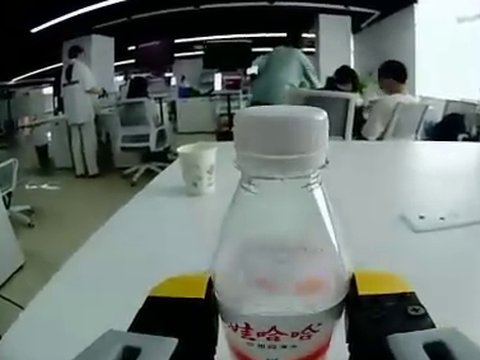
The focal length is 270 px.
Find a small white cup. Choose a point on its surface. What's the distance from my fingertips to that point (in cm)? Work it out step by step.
Where the fingertips would meet: pixel (266, 262), depth ≈ 12.4 cm
Small white cup: pixel (196, 157), depth ≈ 44.2 cm
Ahead = object depth − fingertip depth = 44.2 − 12.4 = 31.8 cm
Right of the fingertips ≈ -12.4 cm
Down from the fingertips ≈ -5.3 cm
Distance = √(ahead² + right² + down²) = √(31.8² + (-12.4)² + (-5.3)²) = 34.5 cm
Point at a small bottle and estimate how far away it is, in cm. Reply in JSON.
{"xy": [280, 276], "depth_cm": 8.2}
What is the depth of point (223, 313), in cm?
8.8
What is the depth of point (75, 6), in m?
3.067
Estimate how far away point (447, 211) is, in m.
0.366
